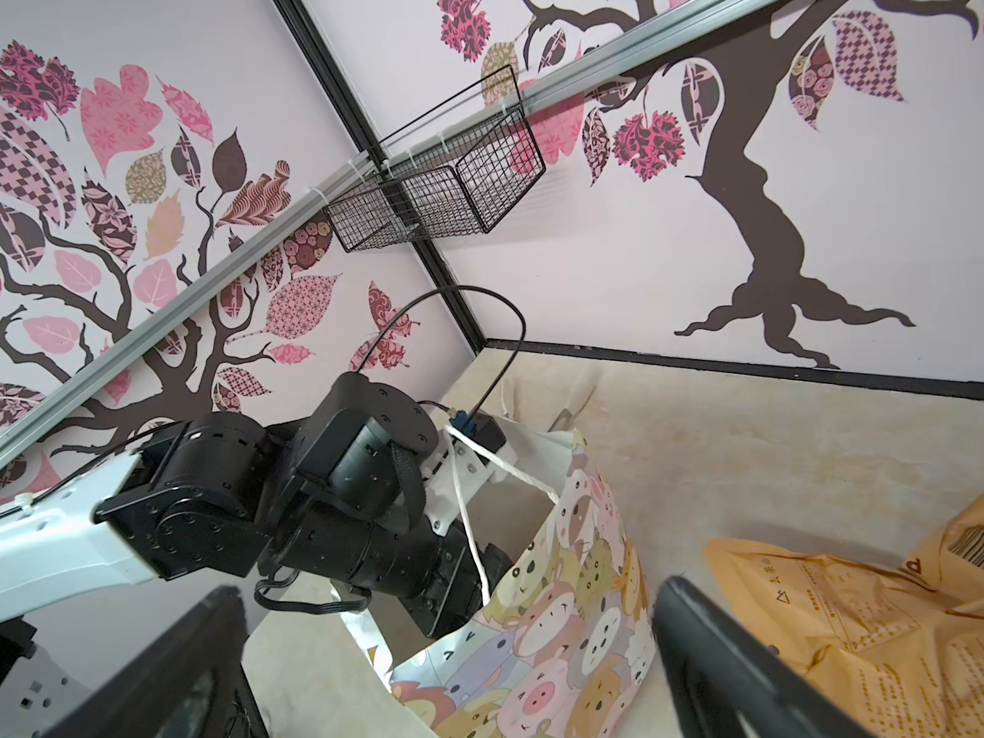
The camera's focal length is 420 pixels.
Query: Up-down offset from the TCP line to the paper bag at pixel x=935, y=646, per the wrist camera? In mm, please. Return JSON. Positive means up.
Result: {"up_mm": -202}
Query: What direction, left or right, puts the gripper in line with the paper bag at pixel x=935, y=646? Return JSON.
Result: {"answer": "right"}
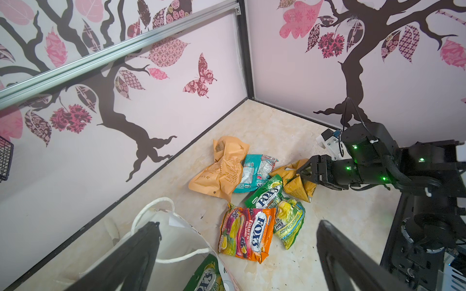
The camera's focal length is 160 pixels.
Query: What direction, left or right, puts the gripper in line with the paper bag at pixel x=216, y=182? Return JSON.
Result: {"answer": "left"}
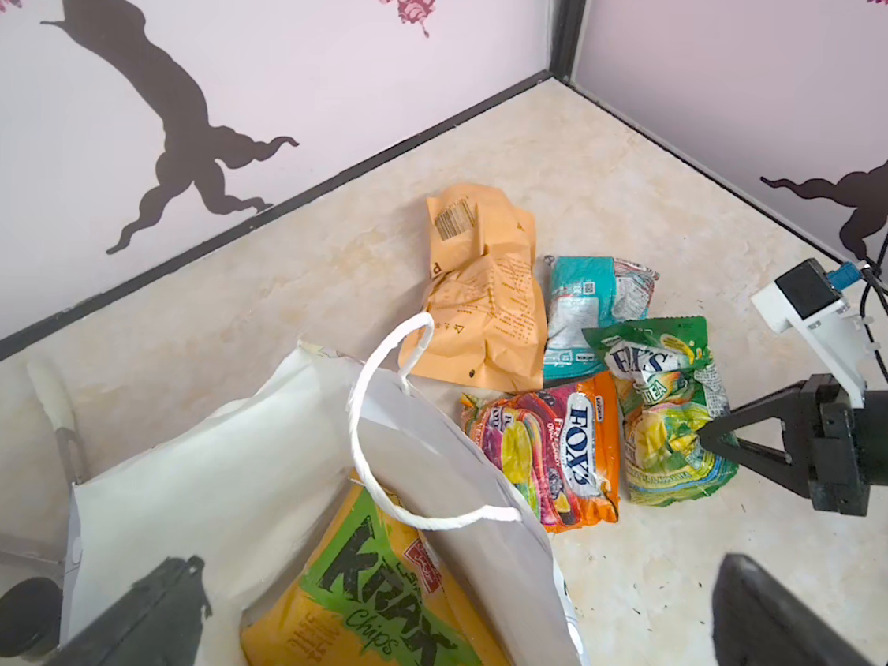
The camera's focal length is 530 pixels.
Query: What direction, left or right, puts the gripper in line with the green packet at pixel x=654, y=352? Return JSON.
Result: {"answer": "right"}
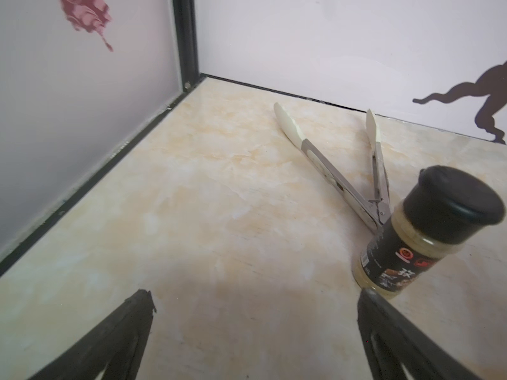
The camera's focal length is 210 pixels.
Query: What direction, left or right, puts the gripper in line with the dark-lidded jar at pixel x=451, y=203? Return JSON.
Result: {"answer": "right"}
